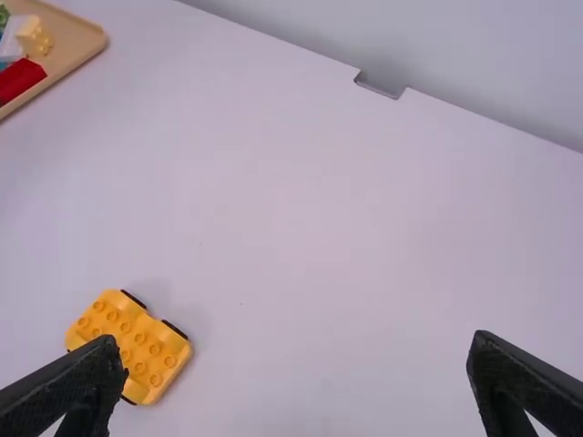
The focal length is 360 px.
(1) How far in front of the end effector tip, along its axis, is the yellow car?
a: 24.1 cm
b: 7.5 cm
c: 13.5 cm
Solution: c
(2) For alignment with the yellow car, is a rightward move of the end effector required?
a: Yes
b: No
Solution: b
